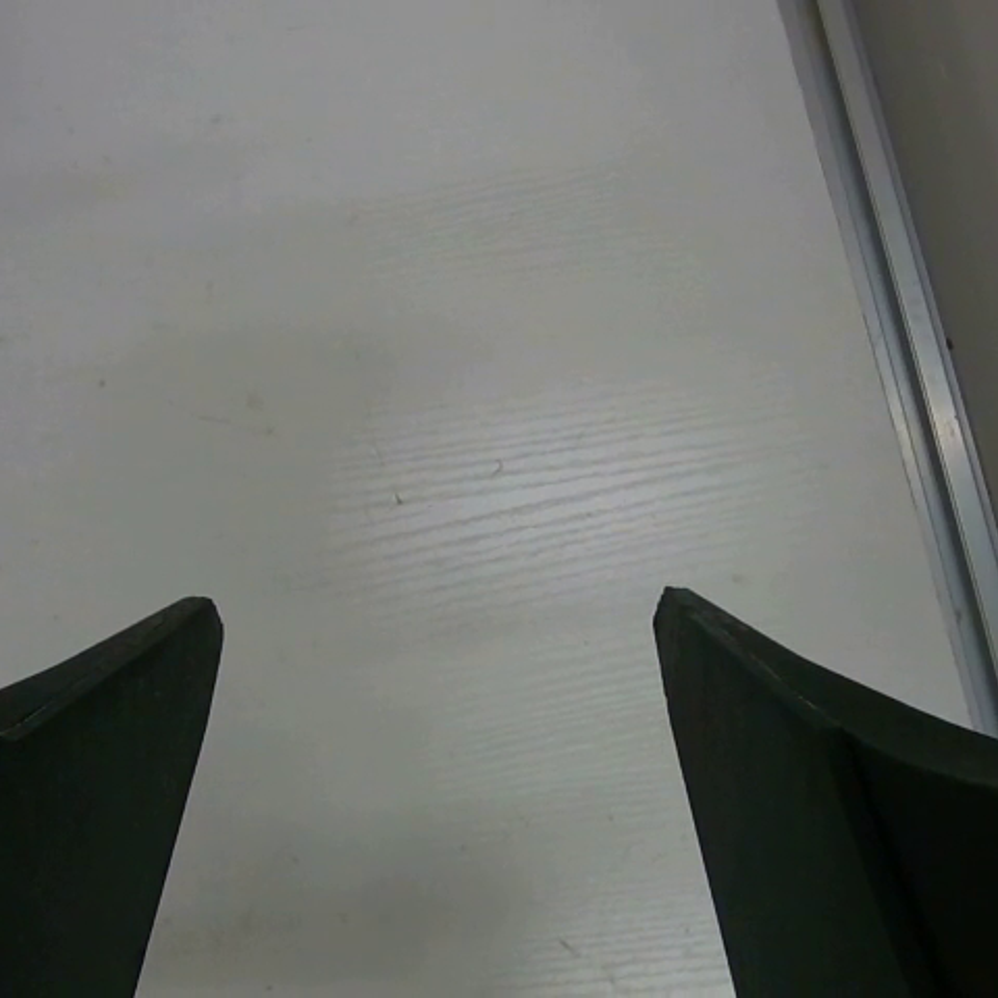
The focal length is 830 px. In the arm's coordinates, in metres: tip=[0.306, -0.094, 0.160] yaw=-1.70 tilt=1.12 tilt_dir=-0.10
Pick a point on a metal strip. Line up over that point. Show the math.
Metal strip: pixel (944, 473)
Going straight down, the gripper lands at: (483, 658)
Error right in the image ~ 0.173 m
Error up in the image ~ 0.065 m
Image right, in the arm's axes = (cos(yaw), sin(yaw)) = (cos(-1.70), sin(-1.70)) = (-0.129, -0.992)
Image up, in the arm's axes = (-sin(yaw), cos(yaw)) = (0.992, -0.129)
Move = error right * image right + error up * image up = 0.173 * (-0.129, -0.992) + 0.065 * (0.992, -0.129) = (0.042, -0.180) m
Target = tip + move = (0.306, -0.094) + (0.042, -0.180) = (0.348, -0.274) m
Distance to move = sqrt(0.042**2 + (-0.180)**2) = 0.185 m
Lined up before moving (within 0.02 m)? 0.185 >= 0.02, so no
